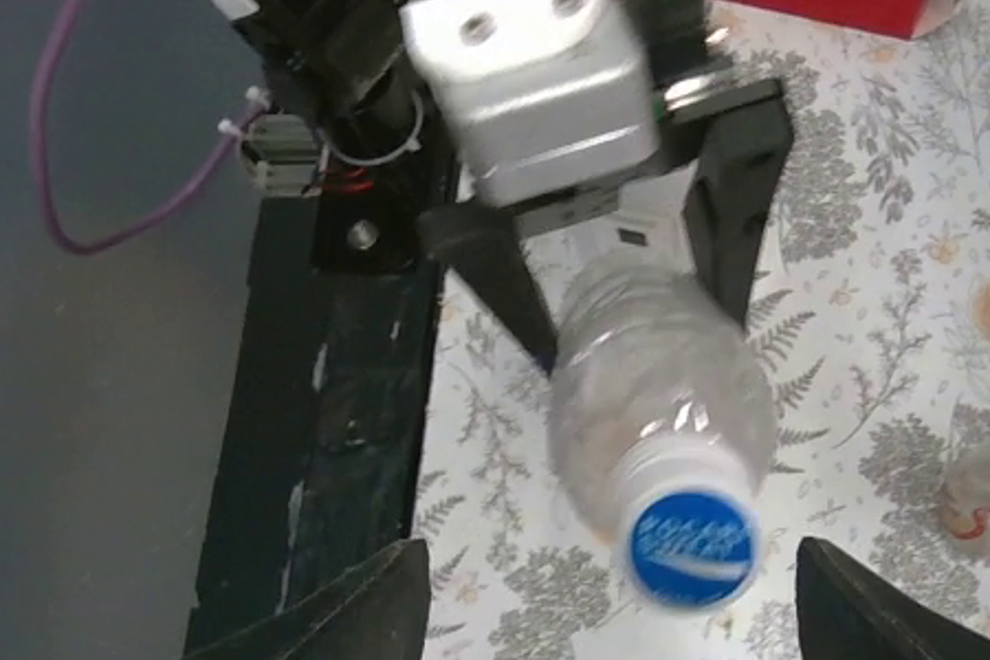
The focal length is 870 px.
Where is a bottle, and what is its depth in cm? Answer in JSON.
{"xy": [665, 423], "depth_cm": 19.3}
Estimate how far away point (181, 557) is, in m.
0.506
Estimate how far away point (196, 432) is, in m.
0.528
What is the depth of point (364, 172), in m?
0.553
